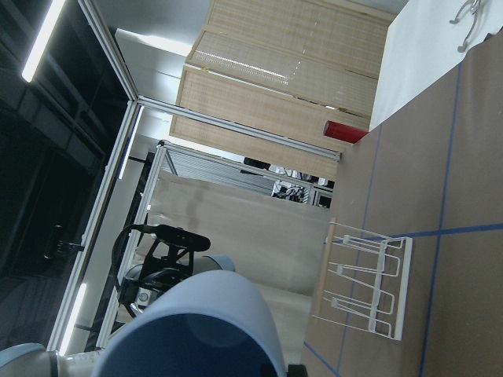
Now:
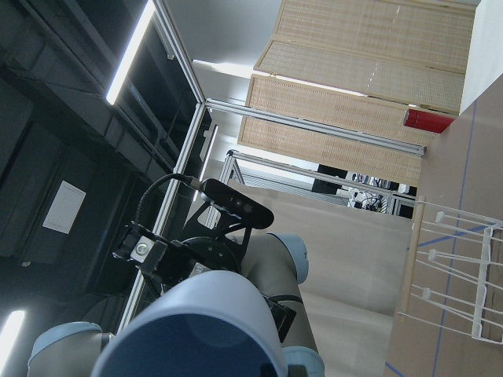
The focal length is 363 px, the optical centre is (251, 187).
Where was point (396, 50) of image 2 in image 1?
[320, 51]
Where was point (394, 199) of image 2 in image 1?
[314, 191]
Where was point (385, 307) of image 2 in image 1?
[304, 287]
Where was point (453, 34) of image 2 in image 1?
[370, 40]
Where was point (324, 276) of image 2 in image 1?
[251, 262]
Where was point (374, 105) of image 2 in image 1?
[299, 106]
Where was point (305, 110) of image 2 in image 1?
[236, 106]
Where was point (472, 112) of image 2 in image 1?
[378, 134]
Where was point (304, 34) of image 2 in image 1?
[236, 27]
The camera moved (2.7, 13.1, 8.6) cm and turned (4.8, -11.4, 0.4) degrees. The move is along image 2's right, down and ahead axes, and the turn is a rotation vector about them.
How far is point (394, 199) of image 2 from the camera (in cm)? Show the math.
Match in image 1: (314, 191)
Lens distortion: small
Corrected for the turn = (314, 191) rotated by (-4.8, 11.4, -0.4) degrees = (393, 222)
Parallax in y = 222 - 199 = 23 px
Pixels from centre = 222 - 187 = 35 px
Depth = (focal length × move down - pixels from centre × move ahead) / parallax = (363 × 13.1 - 35 × 8.6) / 23 = (4755.3 - 301) / 23 = 4454.3 / 23 = 193.7 cm
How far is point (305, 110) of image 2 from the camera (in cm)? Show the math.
Match in image 1: (236, 106)
Lens distortion: small
Corrected for the turn = (236, 106) rotated by (-4.8, 11.4, -0.4) degrees = (308, 137)
Parallax in y = 137 - 110 = 27 px
Pixels from centre = 137 - 187 = -50 px
Depth = (focal length × move down - pixels from centre × move ahead) / parallax = (363 × 13.1 - (-50) × 8.6) / 27 = (4755.3 - (-430)) / 27 = 5185.3 / 27 = 192.0 cm
